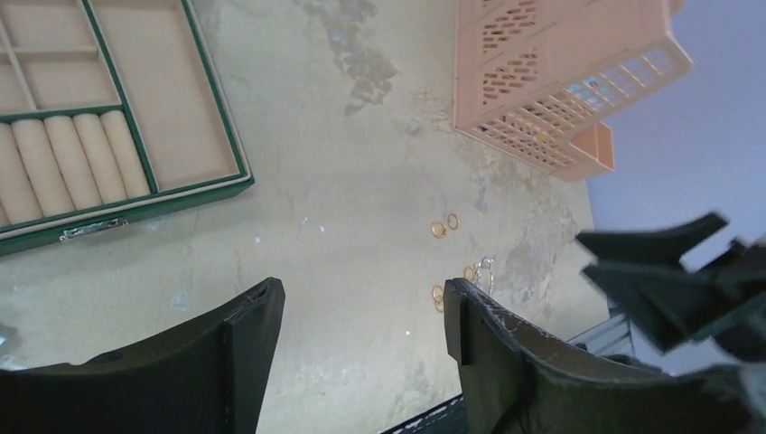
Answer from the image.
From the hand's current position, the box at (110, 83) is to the left.
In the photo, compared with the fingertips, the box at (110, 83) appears higher.
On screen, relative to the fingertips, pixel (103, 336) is lower.
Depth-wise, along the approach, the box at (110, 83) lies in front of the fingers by 6.8 inches.
